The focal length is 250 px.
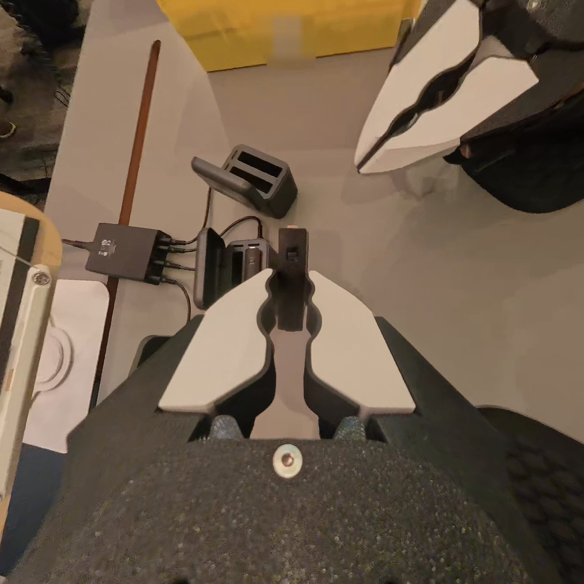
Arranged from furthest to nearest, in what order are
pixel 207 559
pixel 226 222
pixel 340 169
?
pixel 226 222
pixel 340 169
pixel 207 559

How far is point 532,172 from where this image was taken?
22.9 centimetres

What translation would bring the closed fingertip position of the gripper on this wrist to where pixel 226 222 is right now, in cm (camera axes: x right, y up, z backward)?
(-8.4, 8.1, -17.6)

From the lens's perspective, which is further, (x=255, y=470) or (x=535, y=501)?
(x=535, y=501)

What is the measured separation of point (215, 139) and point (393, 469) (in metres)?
0.41

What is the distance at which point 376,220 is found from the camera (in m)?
0.28

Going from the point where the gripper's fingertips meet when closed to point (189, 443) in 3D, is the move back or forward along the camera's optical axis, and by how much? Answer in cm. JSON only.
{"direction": "back", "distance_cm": 8.8}

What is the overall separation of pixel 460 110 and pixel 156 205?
358 mm

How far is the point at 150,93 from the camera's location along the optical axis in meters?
0.39

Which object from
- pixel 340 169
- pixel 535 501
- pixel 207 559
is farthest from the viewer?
pixel 340 169

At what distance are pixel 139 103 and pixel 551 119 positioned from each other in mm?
523

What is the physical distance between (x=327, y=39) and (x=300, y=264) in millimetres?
344

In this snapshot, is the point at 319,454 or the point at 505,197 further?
the point at 505,197

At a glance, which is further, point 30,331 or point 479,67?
point 30,331

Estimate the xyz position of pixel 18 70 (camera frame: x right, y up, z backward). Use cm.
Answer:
(-187.7, 152.2, -168.3)

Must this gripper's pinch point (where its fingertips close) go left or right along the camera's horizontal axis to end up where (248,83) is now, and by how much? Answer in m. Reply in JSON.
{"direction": "left", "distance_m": 0.060}

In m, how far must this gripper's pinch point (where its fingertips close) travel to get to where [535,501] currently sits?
0.26

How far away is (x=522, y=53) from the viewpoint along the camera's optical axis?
13.3cm

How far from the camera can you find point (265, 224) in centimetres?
30.7

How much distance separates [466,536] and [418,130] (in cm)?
17.6

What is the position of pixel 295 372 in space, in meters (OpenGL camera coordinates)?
(0.004, -0.088, -0.269)

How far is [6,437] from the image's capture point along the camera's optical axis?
0.21 metres

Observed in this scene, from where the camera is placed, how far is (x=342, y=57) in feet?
1.04

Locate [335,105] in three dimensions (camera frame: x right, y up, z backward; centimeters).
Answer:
(5.4, 23.5, -30.9)

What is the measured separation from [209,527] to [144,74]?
22.73 inches

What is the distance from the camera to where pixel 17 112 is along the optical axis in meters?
1.61

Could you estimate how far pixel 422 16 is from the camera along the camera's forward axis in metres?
0.14
